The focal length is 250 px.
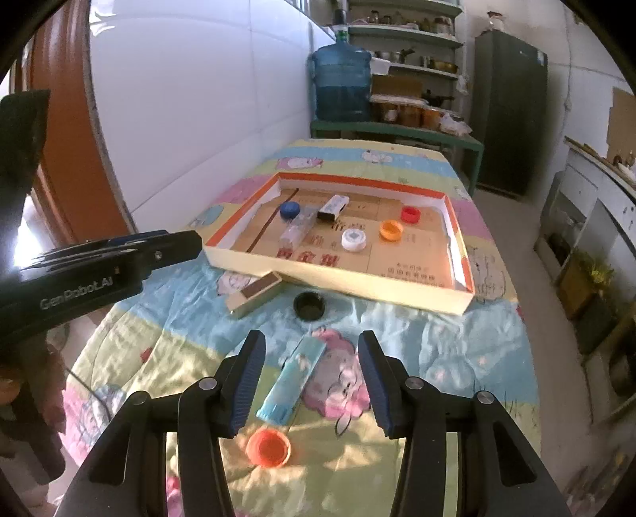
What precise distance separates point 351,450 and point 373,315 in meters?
0.124

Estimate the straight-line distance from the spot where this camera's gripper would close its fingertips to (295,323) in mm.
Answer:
98

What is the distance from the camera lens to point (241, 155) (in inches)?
19.93

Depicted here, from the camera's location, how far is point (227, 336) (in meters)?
0.216

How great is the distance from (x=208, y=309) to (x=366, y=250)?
193 mm

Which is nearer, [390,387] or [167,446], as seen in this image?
[390,387]

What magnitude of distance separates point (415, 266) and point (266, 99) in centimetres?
61.1

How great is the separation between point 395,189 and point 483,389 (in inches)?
12.67

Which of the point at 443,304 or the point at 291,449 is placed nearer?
the point at 291,449

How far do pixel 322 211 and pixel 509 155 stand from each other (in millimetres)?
2126

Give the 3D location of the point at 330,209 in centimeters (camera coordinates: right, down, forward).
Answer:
(2.3, -8.6, 33.1)

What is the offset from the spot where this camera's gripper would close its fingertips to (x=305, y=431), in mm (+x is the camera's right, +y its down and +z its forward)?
(-8, 80, 24)

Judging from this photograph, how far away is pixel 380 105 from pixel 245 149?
0.761 meters

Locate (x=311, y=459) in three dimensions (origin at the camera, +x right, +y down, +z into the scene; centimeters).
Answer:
(-0.2, 13.3, 13.7)

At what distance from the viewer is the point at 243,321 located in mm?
229

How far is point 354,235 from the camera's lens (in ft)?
0.957

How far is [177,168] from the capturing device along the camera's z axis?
33.1 centimetres

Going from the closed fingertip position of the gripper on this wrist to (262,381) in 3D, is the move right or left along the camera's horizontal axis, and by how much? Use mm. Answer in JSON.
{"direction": "left", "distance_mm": 43}

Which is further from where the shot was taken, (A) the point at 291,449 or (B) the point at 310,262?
(B) the point at 310,262

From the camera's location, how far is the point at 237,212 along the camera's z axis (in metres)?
0.320

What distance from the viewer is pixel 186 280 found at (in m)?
0.271

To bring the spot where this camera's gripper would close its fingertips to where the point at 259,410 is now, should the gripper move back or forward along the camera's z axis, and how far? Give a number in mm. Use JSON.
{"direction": "forward", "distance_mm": 29}

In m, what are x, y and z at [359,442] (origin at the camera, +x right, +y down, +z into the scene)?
(0.033, 0.123, 0.145)

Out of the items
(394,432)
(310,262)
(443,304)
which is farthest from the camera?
(310,262)

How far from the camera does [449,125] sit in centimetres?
83.0

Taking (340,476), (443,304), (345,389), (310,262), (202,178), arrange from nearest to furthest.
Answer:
(340,476) < (345,389) < (443,304) < (310,262) < (202,178)

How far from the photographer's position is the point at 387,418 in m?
0.065
